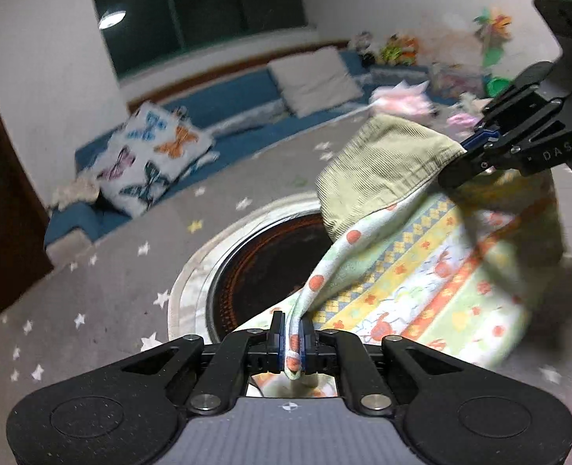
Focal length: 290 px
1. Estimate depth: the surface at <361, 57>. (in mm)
~2064 mm
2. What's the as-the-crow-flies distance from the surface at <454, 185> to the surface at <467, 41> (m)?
~2.103 m
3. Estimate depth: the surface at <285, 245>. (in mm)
~323 mm
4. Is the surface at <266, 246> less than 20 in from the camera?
yep
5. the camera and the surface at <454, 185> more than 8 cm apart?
yep
